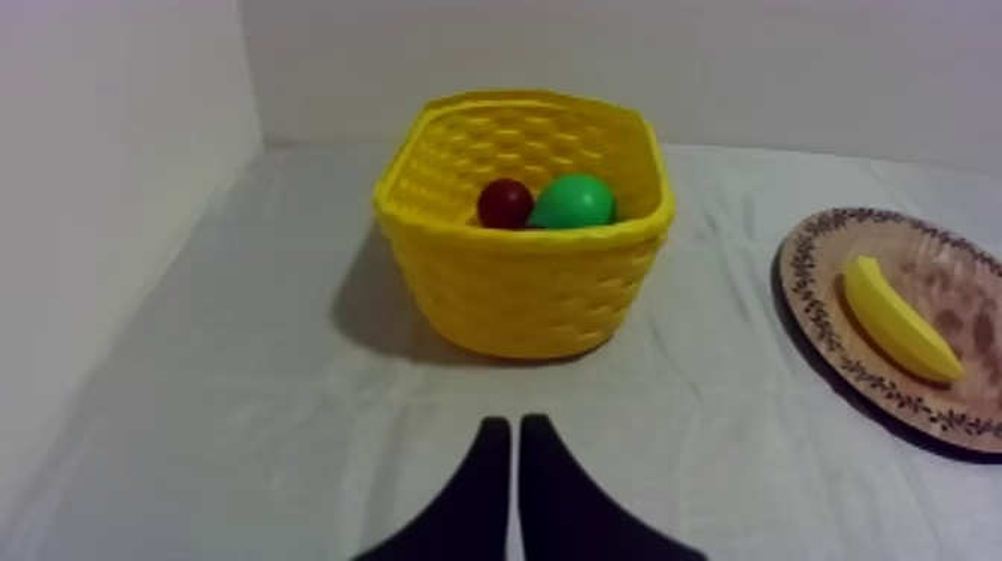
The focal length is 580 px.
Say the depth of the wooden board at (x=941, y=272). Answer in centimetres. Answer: 43.9
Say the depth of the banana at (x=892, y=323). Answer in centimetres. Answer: 35.5
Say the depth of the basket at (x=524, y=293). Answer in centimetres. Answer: 33.5
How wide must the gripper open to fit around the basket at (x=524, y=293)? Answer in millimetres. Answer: 168
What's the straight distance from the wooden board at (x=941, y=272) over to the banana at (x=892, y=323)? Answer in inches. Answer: 6.5
